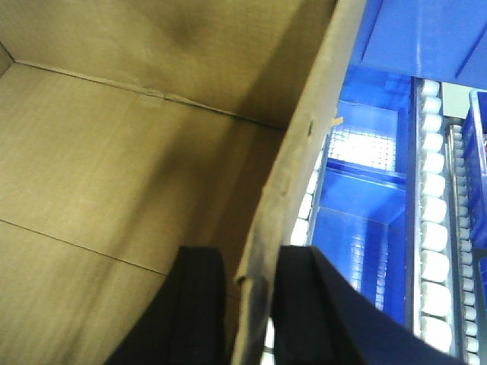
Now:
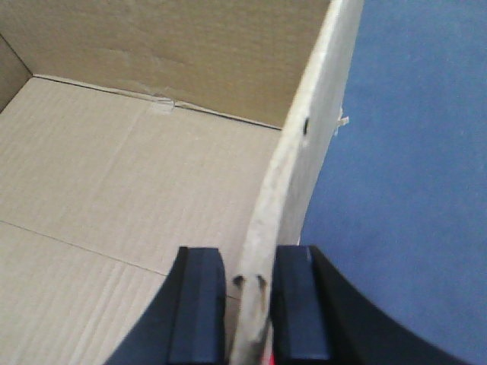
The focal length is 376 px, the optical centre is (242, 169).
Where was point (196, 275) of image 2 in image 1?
on the gripper
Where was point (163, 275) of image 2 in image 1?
[159, 274]
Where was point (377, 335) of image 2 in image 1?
on the gripper
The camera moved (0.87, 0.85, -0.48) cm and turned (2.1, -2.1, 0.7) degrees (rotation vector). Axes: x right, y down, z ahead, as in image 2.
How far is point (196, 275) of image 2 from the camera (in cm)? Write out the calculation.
Same point in image 1: it moves with the camera, so can't triangulate
Depth by eye ≈ 9.1 cm
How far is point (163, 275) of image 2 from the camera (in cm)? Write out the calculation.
Same point in image 1: (159, 274)
Lens distortion: small
Corrected for the turn = (159, 274) rotated by (-2.1, 2.1, -0.7) degrees = (174, 289)
Shift in y = 289 − 275 = 14 px
Pixels from centre = 289 − 169 = 120 px
Depth = (focal length × move down − pixels from centre × move ahead) ÷ shift = (376 × 0.85 − 120 × (-0.48)) ÷ 14 = (319.6 − (-57.6)) ÷ 14 = 377.2 ÷ 14 = 26.9 cm
